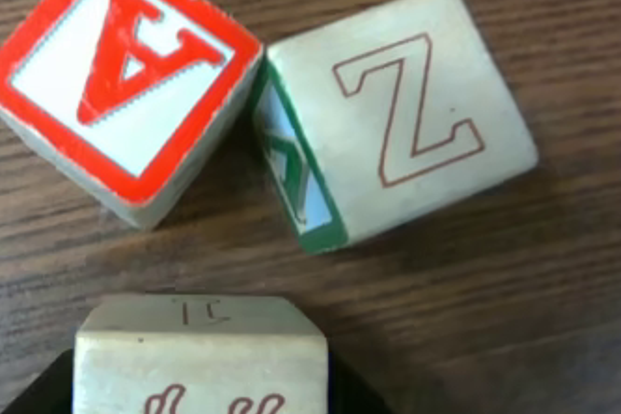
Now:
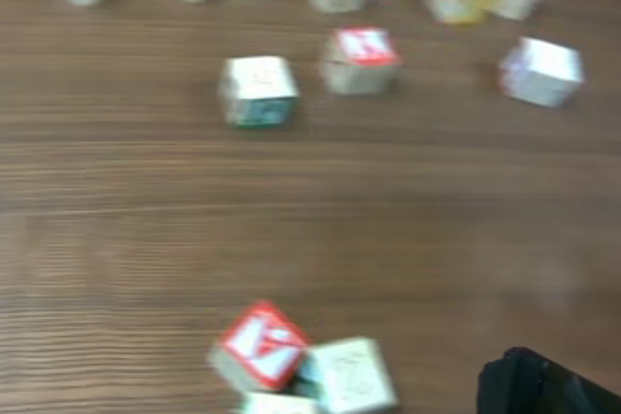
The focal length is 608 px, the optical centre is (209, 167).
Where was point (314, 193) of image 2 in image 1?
out of view
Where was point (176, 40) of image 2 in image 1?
out of view
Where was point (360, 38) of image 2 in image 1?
out of view
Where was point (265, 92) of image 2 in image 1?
out of view
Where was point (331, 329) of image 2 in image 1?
[335, 3]
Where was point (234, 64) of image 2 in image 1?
out of view
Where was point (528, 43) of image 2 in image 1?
out of view
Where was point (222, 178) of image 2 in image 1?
out of view
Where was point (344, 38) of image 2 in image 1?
out of view
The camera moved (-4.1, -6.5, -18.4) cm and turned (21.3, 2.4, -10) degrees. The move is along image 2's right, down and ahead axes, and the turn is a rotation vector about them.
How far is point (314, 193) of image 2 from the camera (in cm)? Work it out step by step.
Match in image 1: out of view, so can't triangulate
Estimated depth ≈ 35.1 cm
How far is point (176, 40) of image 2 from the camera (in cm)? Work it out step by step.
Match in image 1: out of view, so can't triangulate
Estimated depth ≈ 39.9 cm
